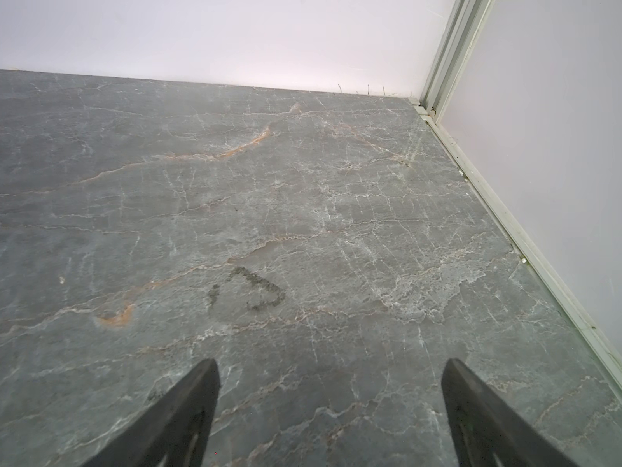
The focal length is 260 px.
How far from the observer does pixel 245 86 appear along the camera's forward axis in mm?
366

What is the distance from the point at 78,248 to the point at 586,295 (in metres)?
0.439

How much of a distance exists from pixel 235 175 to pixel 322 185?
84mm

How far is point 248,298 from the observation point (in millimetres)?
182

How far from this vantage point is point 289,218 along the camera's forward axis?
227mm

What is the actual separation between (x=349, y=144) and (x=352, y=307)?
0.622ft

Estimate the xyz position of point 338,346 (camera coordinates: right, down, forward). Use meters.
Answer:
(0.018, 0.066, 0.166)

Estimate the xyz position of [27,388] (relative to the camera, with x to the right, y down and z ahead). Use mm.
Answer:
(-141, 72, 145)

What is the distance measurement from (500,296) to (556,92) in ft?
0.733

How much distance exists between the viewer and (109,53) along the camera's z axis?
34.9cm

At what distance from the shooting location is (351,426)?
142mm

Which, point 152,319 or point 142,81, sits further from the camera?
point 142,81

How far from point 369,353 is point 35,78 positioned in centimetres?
45.6

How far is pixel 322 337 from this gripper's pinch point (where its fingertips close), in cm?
7.5

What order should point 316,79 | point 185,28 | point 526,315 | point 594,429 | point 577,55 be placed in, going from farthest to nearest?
point 316,79 → point 185,28 → point 577,55 → point 526,315 → point 594,429

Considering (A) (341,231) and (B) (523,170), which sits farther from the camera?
(B) (523,170)

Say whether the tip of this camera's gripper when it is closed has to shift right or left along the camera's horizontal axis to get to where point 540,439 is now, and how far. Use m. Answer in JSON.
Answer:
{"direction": "right", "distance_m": 0.045}

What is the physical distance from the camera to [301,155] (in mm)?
282

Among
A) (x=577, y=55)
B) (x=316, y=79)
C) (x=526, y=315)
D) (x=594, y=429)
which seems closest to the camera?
(x=594, y=429)

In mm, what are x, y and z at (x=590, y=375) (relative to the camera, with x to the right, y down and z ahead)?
(189, 90, 166)

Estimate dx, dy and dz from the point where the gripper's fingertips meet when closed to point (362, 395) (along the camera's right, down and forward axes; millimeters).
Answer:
(24, 39, 56)

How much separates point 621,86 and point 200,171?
381 mm

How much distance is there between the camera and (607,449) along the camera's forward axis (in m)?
0.142

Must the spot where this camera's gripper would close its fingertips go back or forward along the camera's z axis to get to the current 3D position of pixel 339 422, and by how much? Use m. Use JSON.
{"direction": "forward", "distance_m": 0.048}

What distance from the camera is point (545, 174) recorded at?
270mm

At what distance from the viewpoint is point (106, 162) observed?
249mm

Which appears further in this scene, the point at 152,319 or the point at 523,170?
the point at 523,170
